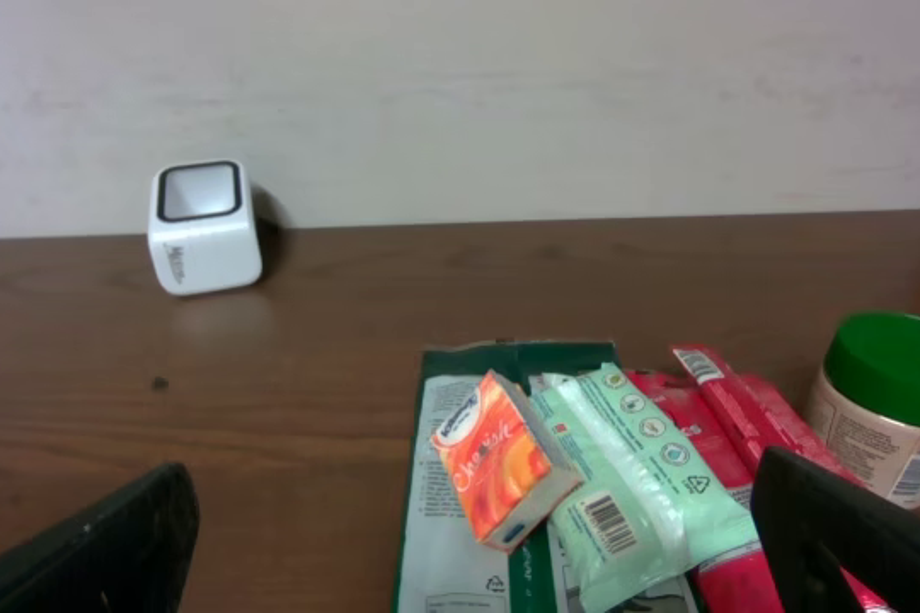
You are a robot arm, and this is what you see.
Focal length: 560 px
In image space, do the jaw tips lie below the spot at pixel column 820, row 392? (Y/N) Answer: Y.
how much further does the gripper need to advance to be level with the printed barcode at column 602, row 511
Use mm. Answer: ~113 mm.
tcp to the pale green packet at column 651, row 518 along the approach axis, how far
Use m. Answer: ~0.108 m.
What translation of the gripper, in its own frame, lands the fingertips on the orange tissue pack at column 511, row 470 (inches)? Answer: Right: 0.8 in, down: 3.9 in, forward: 4.8 in.
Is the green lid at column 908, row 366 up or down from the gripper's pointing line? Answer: Down.
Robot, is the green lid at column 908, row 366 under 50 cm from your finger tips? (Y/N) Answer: Y.
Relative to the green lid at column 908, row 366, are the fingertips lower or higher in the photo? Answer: Lower.
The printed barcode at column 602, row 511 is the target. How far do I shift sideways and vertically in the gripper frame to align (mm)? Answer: Right: 61 mm, down: 115 mm.
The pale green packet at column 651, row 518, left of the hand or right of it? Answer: Right.
